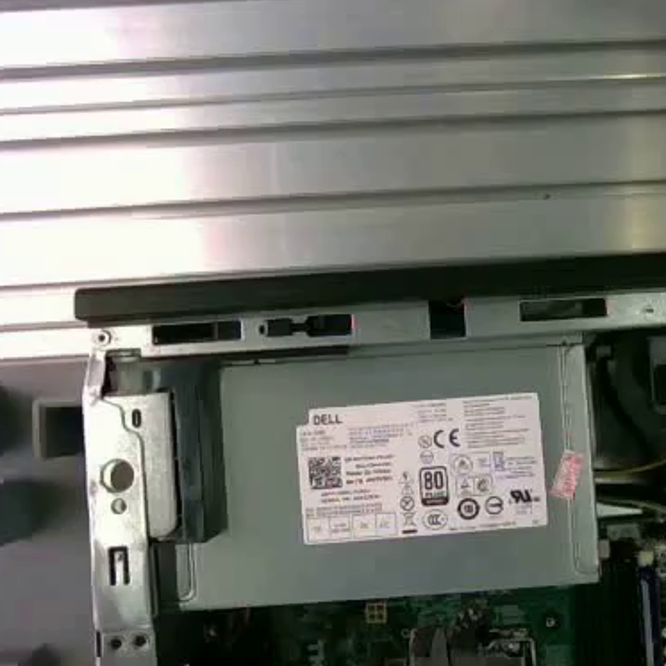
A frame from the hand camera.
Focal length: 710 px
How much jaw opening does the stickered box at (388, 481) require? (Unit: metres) My estimate is 0.078 metres.
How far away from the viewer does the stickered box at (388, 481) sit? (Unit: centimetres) The stickered box at (388, 481) sits about 22.2 centimetres away.
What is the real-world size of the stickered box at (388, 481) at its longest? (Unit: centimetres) Probably 11.5 centimetres.
